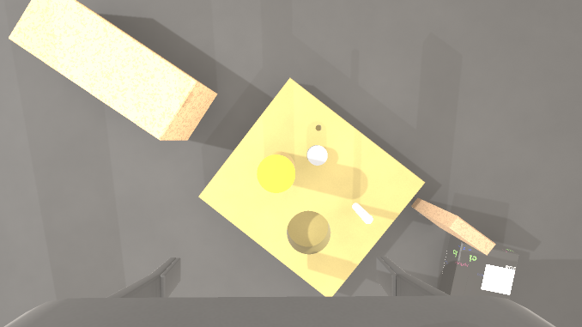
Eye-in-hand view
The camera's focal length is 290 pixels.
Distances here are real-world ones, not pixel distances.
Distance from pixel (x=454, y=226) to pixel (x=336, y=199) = 7.9 cm
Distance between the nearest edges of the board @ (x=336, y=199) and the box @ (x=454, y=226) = 1.1 cm
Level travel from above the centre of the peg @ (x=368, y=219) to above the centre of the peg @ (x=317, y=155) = 5.1 cm
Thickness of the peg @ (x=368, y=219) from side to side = 0.6 cm
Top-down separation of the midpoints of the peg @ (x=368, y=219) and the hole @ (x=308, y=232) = 4.2 cm
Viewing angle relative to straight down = 5 deg
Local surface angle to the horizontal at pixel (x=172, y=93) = 0 deg
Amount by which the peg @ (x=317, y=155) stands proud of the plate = 0.8 cm
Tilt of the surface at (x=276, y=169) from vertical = 90 deg
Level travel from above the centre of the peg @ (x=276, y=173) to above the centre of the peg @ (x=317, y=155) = 3.0 cm
